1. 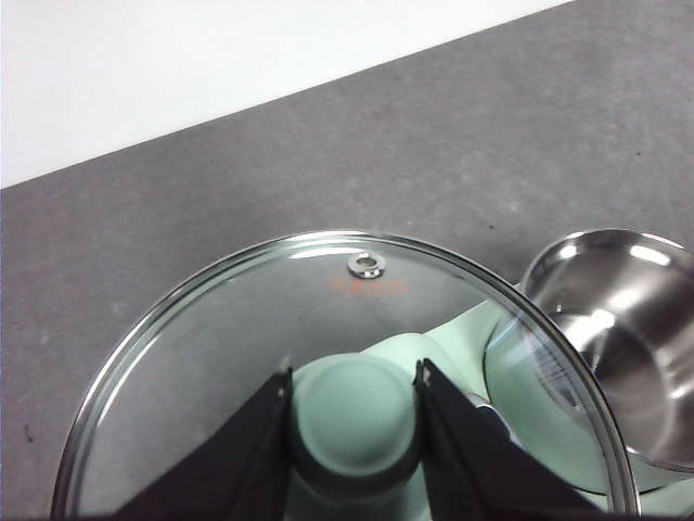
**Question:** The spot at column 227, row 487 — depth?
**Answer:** ~0.075 meters.

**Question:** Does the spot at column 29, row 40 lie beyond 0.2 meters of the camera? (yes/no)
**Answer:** Yes.

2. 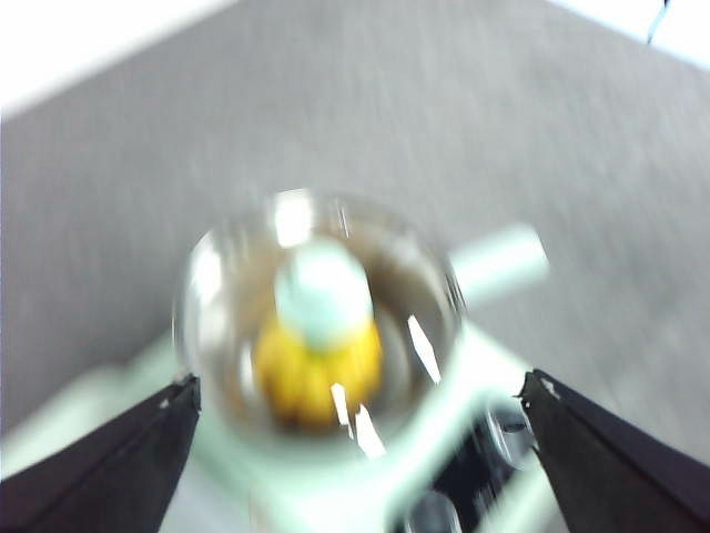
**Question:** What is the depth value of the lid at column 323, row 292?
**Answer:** ~0.239 meters.

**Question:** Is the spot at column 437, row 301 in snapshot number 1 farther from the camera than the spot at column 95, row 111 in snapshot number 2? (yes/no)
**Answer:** No.

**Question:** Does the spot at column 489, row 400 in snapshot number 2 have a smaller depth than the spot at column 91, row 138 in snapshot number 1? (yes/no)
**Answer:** Yes.

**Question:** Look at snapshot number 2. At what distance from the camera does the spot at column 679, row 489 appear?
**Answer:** ~0.072 meters.

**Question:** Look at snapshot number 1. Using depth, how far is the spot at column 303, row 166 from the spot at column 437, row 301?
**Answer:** ~0.418 meters.

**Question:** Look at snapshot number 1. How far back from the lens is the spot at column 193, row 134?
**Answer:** ~0.580 meters.

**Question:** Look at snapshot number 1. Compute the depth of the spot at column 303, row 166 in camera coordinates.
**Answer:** ~0.557 meters.

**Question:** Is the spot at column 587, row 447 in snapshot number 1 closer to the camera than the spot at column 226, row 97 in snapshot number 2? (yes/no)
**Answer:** Yes.

